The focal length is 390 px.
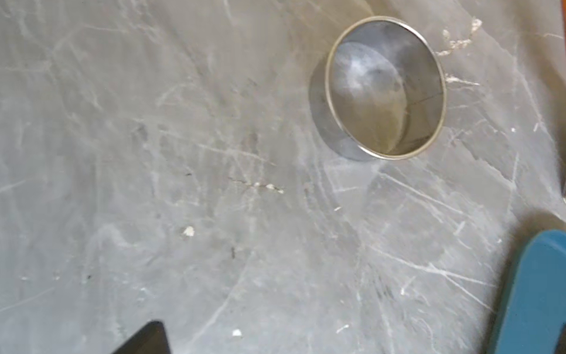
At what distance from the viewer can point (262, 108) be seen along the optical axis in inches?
8.26

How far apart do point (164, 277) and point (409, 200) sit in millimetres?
134

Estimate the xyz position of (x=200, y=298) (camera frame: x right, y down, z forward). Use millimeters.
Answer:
(-35, 51, 200)

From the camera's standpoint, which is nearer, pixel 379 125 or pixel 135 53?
pixel 135 53

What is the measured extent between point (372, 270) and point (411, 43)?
0.12 m

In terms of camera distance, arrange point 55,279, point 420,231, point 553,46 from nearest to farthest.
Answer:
point 55,279 < point 420,231 < point 553,46

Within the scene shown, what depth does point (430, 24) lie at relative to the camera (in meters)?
0.24

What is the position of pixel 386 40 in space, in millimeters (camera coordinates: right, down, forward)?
(61, -75, 216)

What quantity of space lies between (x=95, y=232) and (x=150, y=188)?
27 millimetres

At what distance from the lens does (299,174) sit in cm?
21.3

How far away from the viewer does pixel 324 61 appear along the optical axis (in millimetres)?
219

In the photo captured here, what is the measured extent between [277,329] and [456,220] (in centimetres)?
12.2

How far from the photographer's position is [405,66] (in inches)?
8.83

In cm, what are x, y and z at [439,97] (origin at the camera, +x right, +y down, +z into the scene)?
(8.6, -4.0, 20.0)

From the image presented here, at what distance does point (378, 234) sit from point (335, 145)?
5.5 centimetres

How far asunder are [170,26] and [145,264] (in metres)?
0.10

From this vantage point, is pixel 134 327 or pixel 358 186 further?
pixel 358 186

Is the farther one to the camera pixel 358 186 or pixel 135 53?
pixel 358 186

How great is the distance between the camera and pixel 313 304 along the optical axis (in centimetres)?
21.2

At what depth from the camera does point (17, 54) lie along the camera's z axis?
0.19 metres

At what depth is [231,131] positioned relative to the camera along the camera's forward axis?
0.20 metres

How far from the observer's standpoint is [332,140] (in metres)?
0.21

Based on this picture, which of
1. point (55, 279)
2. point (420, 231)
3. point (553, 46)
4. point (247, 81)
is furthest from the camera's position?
point (553, 46)
